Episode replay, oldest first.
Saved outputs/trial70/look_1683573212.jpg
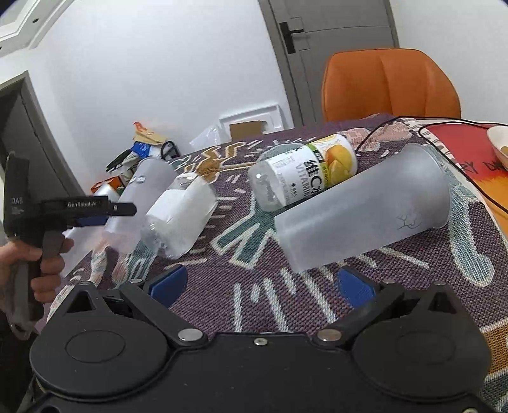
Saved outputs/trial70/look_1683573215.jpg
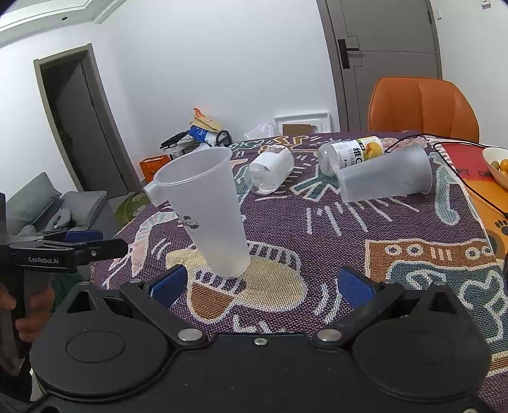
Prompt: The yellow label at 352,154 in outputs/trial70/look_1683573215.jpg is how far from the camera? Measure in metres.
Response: 0.42

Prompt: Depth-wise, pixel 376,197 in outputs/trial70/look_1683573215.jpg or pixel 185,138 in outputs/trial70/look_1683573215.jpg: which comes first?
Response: pixel 376,197 in outputs/trial70/look_1683573215.jpg

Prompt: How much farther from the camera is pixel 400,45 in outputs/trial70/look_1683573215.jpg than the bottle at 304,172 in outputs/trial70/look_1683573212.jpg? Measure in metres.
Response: 0.91

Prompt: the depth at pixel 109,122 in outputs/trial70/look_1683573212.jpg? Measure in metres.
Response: 1.78

